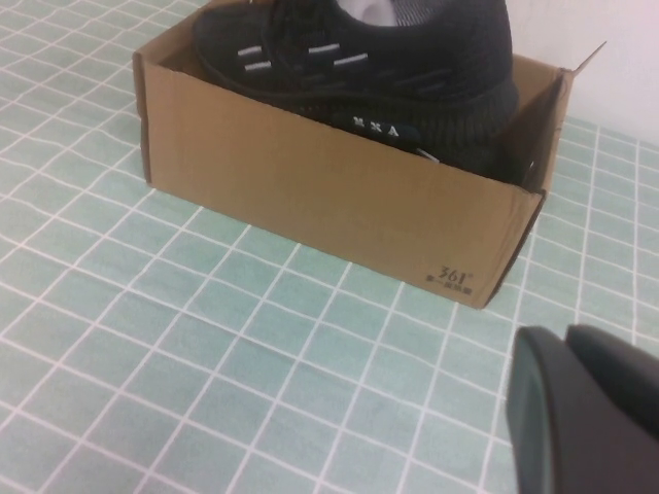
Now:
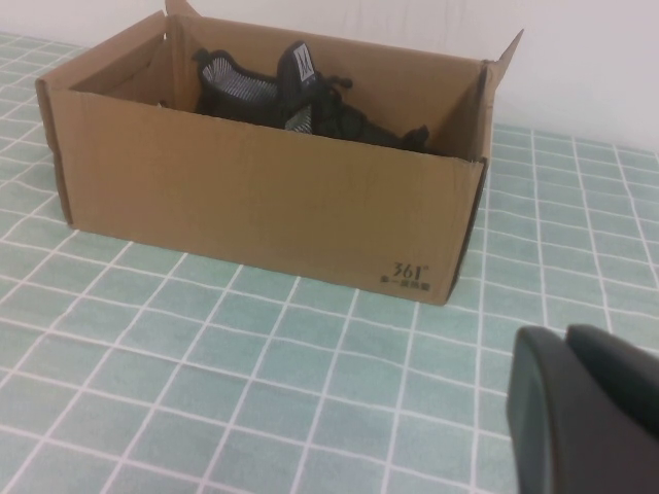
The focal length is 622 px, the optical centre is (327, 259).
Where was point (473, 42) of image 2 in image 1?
[554, 31]
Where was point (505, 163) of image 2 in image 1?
[565, 161]
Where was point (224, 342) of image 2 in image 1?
[278, 320]
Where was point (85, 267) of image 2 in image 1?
[160, 228]
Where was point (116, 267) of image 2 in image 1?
[187, 231]
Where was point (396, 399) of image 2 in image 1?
[425, 398]
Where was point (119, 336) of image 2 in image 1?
[188, 301]
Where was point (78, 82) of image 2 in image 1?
[169, 55]
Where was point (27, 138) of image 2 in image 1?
[111, 82]
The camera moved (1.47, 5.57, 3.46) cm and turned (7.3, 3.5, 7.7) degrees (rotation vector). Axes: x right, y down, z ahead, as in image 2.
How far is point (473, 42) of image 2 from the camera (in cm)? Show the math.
Match in image 1: (554, 31)
Lens distortion: small
With the camera's turn undone = (554, 31) rotated by (-7.3, -3.5, -7.7) degrees = (479, 97)
Shift in y = 97 - 42 = 55 px
Pixels from centre = 97 - 259 = -162 px
Depth = (focal length * move down - pixels from centre * move ahead) / shift = (622 * 5.57 - (-162) * 3.46) / 55 = (3464.54 - (-560.52)) / 55 = 4025.06 / 55 = 73.2 cm
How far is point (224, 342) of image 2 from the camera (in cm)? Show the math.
Match in image 1: (278, 320)
Lens distortion: small
With the camera's turn undone = (278, 320) rotated by (-7.3, -3.5, -7.7) degrees = (252, 411)
Shift in y = 411 - 342 = 69 px
Pixels from centre = 411 - 259 = 152 px
Depth = (focal length * move down - pixels from centre * move ahead) / shift = (622 * 5.57 - 152 * 3.46) / 69 = (3464.54 - 525.92) / 69 = 2938.62 / 69 = 42.6 cm
